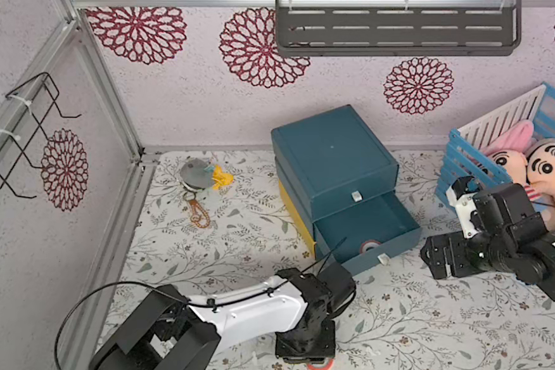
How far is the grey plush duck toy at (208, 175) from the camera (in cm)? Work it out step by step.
Edges: (181, 171), (236, 179)
True size: about 13.3 cm
Apparent size = sqrt((236 - 181)^2 + (179 - 171)^2) = 56 px
Focal length: about 470 px
Depth = focal length * true size / apparent size = 470 * 13.3 / 56 = 111.6 cm
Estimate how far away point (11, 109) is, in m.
0.786
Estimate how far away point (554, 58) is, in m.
1.099
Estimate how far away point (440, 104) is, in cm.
120.1
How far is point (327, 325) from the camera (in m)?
0.826
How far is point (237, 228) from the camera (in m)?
1.086
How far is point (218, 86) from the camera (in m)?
1.137
